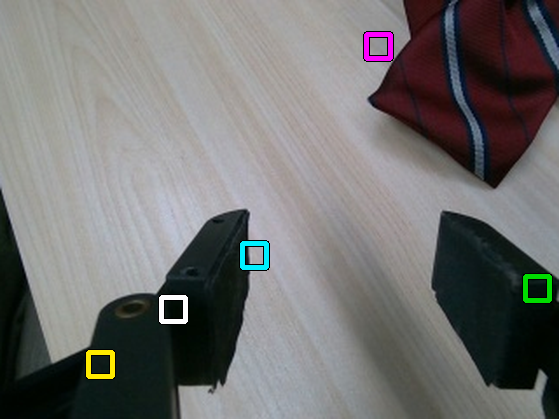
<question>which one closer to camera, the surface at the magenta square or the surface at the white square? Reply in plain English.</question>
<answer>Between the surface at the magenta square and the surface at the white square, the lens is nearest to the surface at the white square.</answer>
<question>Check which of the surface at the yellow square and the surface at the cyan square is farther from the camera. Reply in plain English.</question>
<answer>Of the surface at the yellow square and the surface at the cyan square, the more remote from the camera is the surface at the cyan square.</answer>
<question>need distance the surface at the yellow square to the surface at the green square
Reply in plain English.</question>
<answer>The segment joining the surface at the yellow square and the surface at the green square has a length of 7.2 cm.</answer>
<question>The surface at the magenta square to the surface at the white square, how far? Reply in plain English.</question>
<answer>As the crow flies, the surface at the magenta square to the surface at the white square is 15.4 cm.</answer>
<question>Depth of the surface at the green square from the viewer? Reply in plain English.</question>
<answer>The surface at the green square has a depth from the camera of 6.4 cm.</answer>
